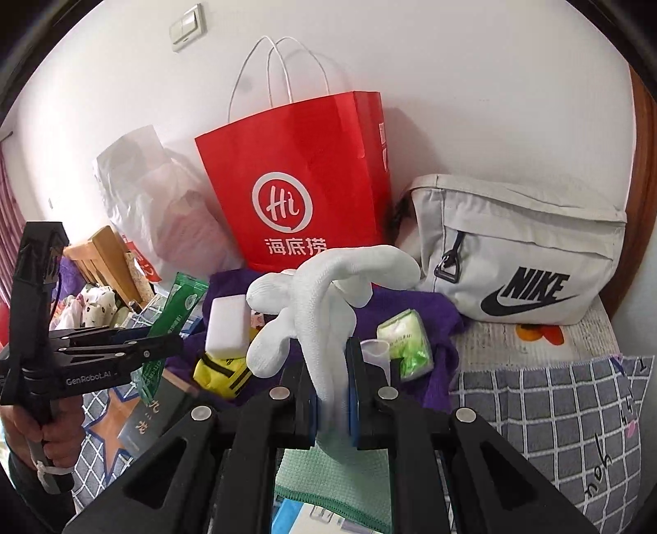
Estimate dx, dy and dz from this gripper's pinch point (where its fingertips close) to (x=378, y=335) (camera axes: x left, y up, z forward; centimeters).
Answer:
(-5.1, -2.8, 15.7)

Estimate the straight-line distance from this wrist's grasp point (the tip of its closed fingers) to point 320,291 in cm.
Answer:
4.6

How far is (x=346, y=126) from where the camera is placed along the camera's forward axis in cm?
21.8

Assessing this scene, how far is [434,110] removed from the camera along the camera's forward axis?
271mm

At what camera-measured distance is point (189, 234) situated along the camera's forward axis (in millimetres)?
350

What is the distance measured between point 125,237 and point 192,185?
0.528 feet

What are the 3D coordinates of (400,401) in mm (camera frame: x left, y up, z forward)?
(-22, -40, 75)

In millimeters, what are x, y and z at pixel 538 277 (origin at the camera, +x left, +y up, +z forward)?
(-236, 3, 222)

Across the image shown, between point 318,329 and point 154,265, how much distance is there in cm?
37.6

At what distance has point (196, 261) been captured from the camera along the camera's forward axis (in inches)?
14.42

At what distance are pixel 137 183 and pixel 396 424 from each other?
40.2cm

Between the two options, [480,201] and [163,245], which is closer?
[480,201]

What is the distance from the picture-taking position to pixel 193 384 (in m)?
0.241

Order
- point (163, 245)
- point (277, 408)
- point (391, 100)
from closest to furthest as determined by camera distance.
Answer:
point (277, 408)
point (391, 100)
point (163, 245)

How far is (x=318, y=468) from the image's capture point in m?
0.094

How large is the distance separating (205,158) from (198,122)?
176 mm

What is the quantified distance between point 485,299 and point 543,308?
8.8cm

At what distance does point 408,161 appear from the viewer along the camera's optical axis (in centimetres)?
33.1

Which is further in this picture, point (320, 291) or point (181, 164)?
point (181, 164)

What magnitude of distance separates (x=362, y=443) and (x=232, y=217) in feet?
1.150

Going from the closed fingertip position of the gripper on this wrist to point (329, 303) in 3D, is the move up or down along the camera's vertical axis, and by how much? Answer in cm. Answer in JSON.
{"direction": "up", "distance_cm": 2.7}

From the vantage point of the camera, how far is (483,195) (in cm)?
22.4

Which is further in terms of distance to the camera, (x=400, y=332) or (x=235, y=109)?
(x=235, y=109)

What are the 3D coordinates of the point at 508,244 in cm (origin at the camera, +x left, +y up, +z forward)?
(-19.1, 3.8, 22.8)

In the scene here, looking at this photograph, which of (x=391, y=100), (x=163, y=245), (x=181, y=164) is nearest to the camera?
(x=391, y=100)

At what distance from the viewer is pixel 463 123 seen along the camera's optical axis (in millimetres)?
268

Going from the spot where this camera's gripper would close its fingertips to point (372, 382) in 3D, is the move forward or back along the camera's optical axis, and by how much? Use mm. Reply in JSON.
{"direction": "back", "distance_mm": 40}
